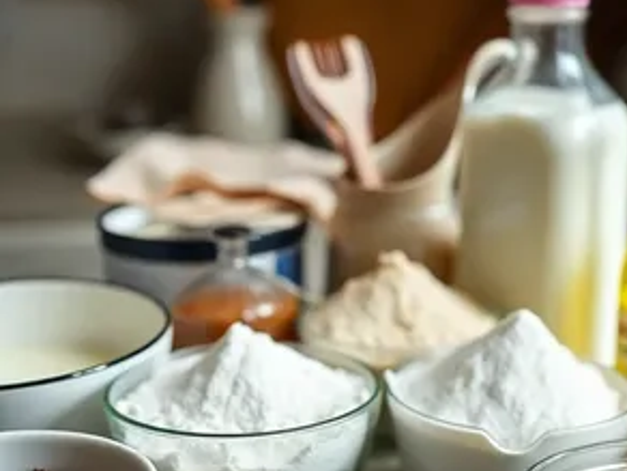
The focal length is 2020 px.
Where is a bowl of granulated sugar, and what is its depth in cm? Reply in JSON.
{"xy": [499, 416], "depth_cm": 108.7}
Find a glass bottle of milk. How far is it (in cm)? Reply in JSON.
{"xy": [546, 168], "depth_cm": 119.6}
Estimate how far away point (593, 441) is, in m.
1.082
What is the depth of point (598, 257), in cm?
122.7
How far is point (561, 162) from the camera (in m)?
1.194
